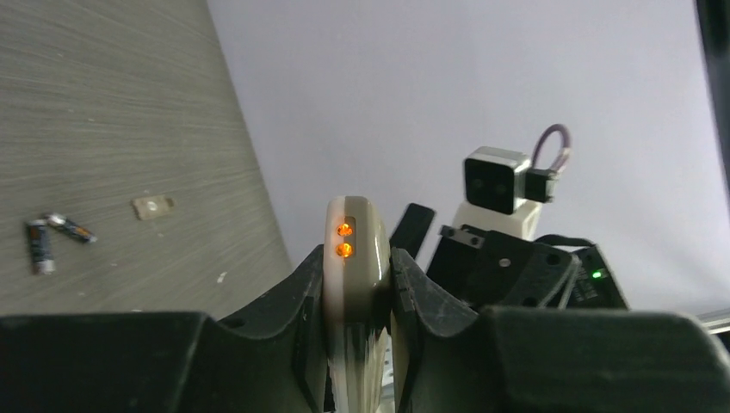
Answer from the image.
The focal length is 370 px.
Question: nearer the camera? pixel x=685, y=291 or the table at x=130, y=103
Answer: table at x=130, y=103

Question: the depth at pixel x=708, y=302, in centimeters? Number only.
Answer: 81.8

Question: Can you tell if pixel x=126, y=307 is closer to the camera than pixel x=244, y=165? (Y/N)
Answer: Y

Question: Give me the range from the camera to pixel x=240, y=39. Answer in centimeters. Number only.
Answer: 77.2

